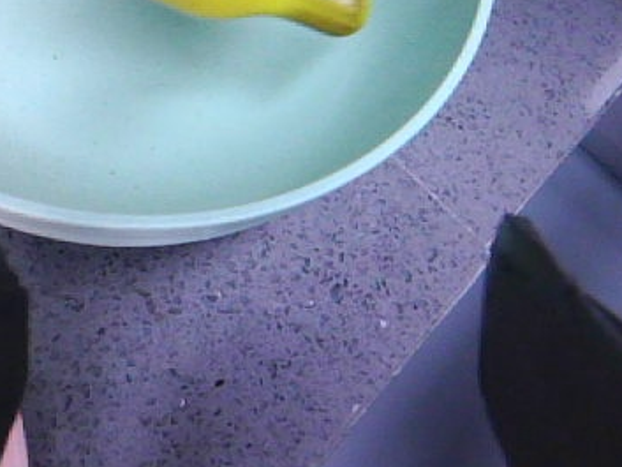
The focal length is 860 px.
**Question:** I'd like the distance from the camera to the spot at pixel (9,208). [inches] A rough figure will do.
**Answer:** It's roughly 7in from the lens.

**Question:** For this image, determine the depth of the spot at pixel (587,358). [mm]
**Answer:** Around 95mm.

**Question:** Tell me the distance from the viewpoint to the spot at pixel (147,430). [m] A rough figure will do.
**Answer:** It's roughly 0.26m from the lens.

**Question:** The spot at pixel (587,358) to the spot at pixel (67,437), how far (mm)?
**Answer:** Just about 192mm.

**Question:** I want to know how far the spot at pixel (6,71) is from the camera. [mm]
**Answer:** Roughly 266mm.

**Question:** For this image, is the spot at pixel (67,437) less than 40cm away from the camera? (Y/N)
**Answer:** Y.

